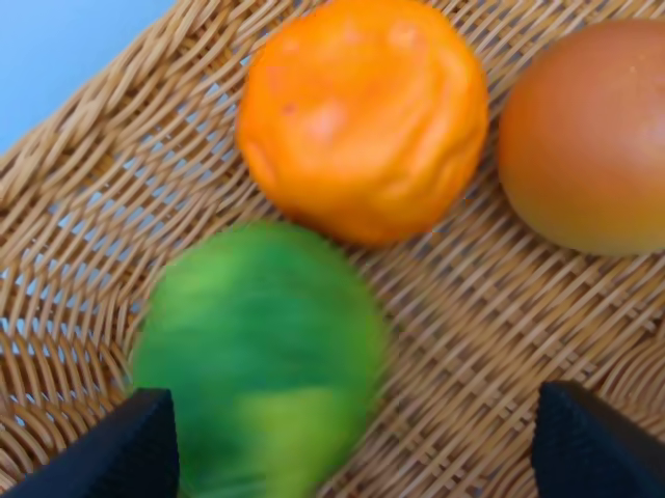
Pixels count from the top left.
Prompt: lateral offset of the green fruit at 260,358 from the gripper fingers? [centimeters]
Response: Left: 2.0 centimeters

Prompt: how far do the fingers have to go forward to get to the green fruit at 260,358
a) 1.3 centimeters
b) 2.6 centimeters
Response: a

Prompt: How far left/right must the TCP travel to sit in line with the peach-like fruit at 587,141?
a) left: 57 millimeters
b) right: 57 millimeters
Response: b

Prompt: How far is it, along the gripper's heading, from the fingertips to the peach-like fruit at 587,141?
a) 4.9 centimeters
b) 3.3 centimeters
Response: a

